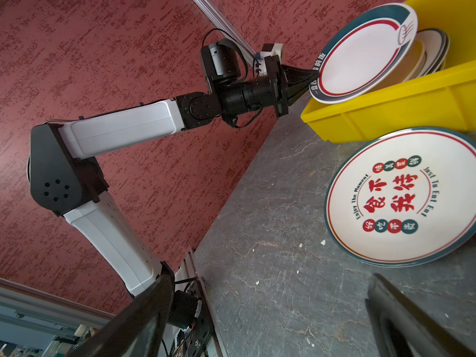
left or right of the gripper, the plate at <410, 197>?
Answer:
right
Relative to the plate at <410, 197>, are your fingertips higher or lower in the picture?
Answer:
lower
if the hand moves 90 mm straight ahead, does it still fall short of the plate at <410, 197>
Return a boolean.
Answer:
true
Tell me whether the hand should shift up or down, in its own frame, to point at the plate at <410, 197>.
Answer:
down
